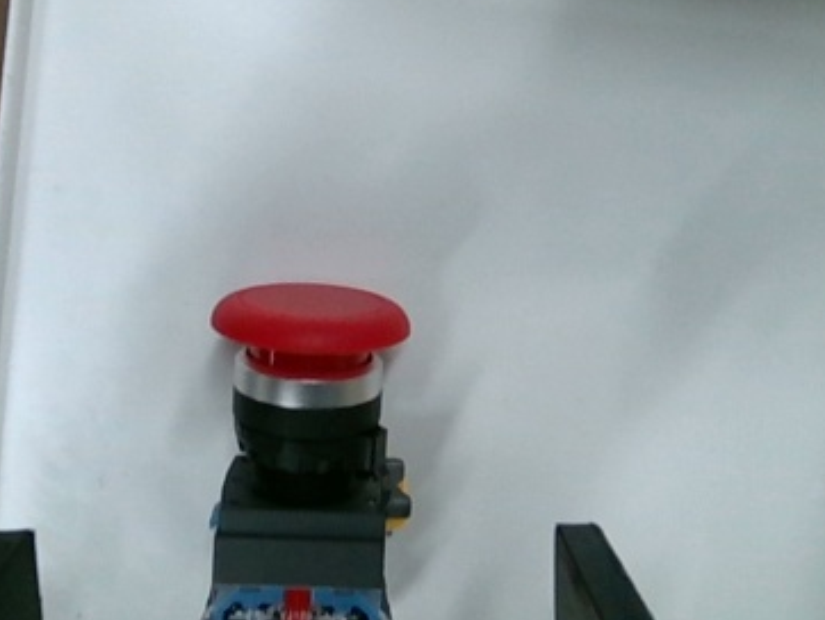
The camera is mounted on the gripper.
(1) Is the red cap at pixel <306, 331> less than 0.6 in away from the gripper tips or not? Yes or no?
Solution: No.
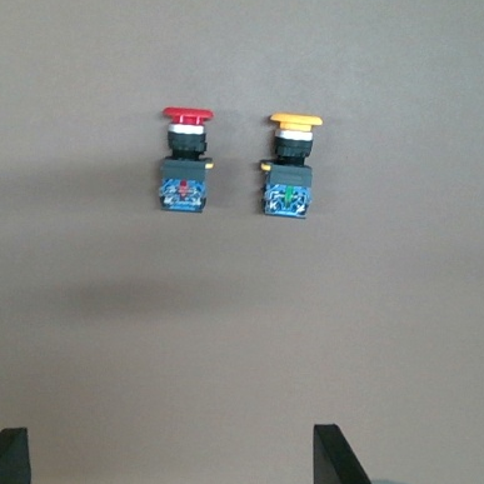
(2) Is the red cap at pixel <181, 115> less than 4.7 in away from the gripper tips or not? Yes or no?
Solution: No.
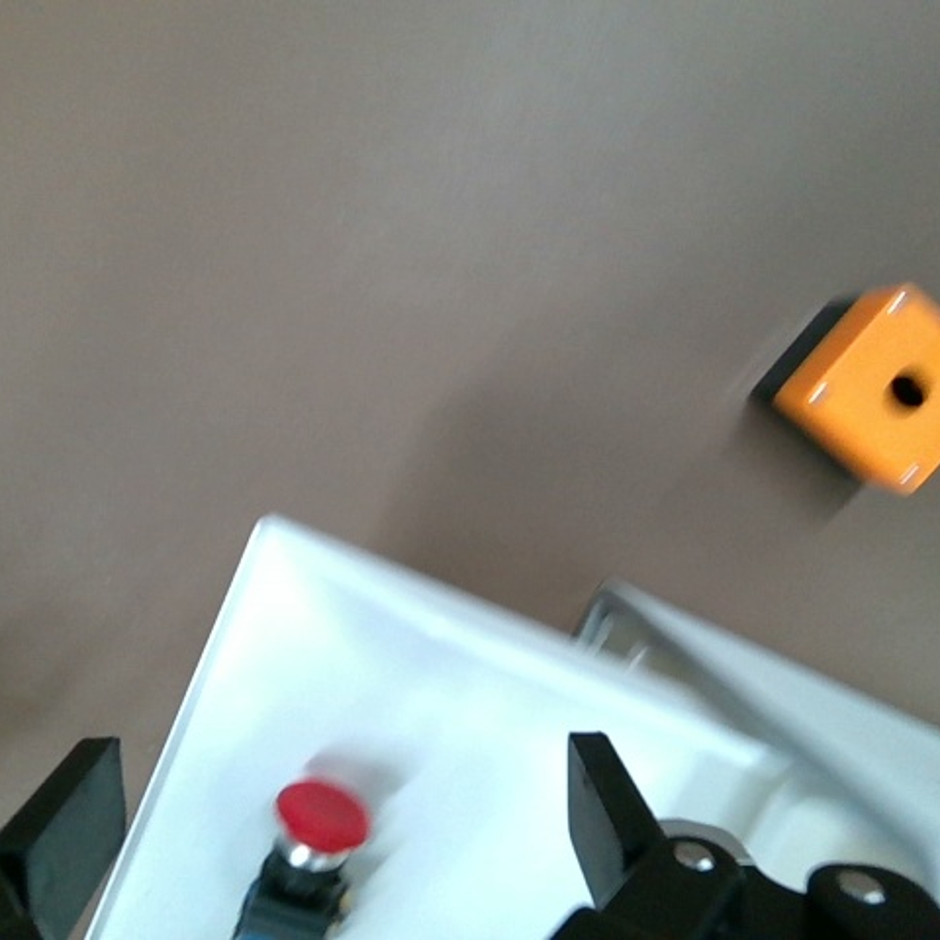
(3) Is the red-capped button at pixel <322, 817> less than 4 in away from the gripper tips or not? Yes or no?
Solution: No.
